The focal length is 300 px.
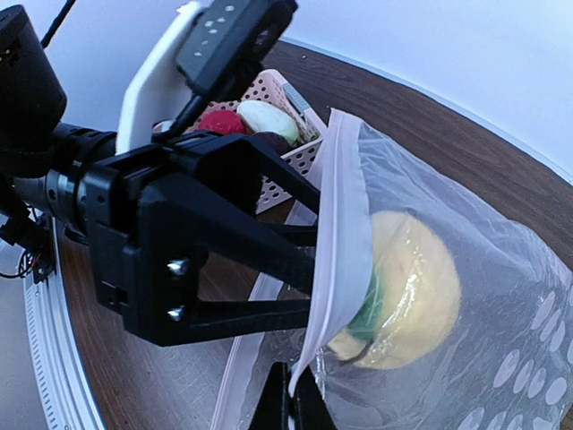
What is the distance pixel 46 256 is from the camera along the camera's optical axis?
46.7 centimetres

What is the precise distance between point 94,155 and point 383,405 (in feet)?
0.960

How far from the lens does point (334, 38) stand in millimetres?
577

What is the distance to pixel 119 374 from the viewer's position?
323 mm

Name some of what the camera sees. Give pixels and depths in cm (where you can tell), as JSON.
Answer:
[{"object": "zipper strip", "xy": [344, 232], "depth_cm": 9.9}, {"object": "fruit", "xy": [414, 287]}]

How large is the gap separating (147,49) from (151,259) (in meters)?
0.732

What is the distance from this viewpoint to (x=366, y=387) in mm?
239

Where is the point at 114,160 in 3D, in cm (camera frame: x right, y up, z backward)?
(-6.4, 1.9, -9.6)

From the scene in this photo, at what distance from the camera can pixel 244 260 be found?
0.303 feet

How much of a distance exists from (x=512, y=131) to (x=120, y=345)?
660 mm

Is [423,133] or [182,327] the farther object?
[423,133]

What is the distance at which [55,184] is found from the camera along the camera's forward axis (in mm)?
117

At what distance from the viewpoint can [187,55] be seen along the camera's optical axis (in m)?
0.096

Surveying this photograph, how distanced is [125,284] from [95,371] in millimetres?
383

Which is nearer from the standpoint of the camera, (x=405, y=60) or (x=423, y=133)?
(x=423, y=133)

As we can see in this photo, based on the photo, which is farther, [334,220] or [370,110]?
[370,110]

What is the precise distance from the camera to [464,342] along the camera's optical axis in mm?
246

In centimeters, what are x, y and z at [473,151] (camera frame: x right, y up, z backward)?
(25.9, 8.7, -37.3)
